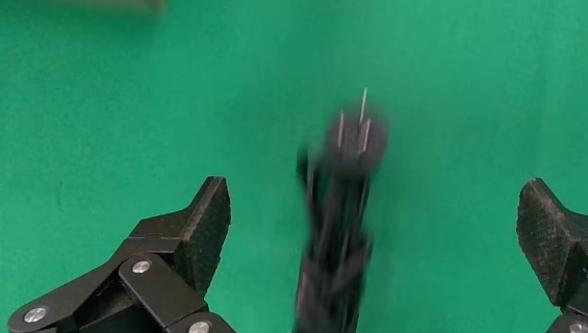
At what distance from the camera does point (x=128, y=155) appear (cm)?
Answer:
28.6 cm
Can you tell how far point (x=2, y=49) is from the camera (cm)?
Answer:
29.7 cm
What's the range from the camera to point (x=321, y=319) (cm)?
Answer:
24.0 cm
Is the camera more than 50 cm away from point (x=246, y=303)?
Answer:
no
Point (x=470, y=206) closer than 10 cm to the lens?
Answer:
no
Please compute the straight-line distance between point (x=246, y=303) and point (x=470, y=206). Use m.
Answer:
0.145 m
